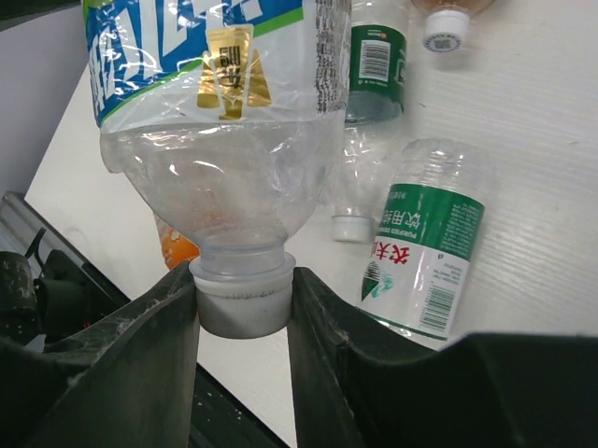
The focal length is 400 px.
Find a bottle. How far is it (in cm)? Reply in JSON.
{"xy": [423, 246], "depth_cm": 25.0}
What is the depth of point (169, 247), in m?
0.360
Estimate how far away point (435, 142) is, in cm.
26.7
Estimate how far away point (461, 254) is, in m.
0.251
